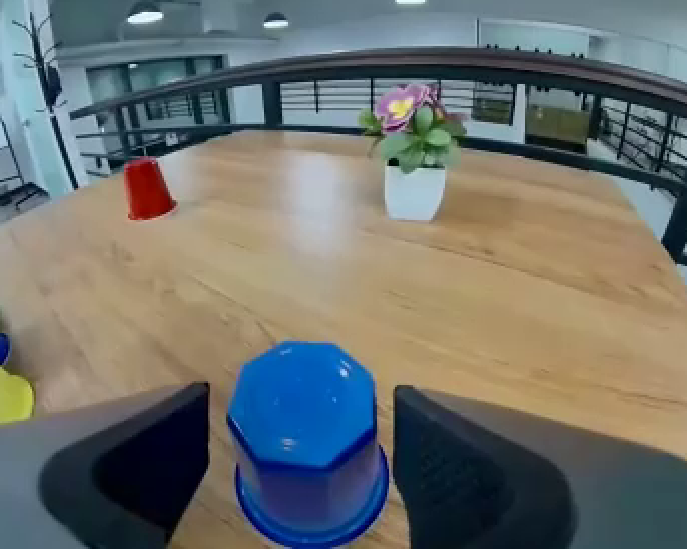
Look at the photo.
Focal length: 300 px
Query: Report the depth value at point 369,61. I need it in inches. A rough figure will do.
Result: About 28 inches.
Query: Which is the far one, point 283,169 or point 29,175?
Result: Point 29,175.
Query: what depth is point 249,145 at
I need it in inches. A rough figure will do.
Result: About 27 inches.
Query: For this image, is the camera closer to point 455,51 or not, when compared with point 59,161? (Y/N)
Result: Y.
Query: what is distance between point 437,7 and point 369,61
I need it in inches. A rough figure will do.
Result: About 215 inches.
Query: How far apart, point to point, are point 29,175 and point 249,145? I need it in inches. A rough figure will do.
Result: About 181 inches.
Query: Point 437,7 is less than 120 inches from camera, true? (Y/N)
Result: N.
Query: What distance separates point 455,51 from point 59,161? I need it in inches. A rough figure will do.
Result: About 105 inches.
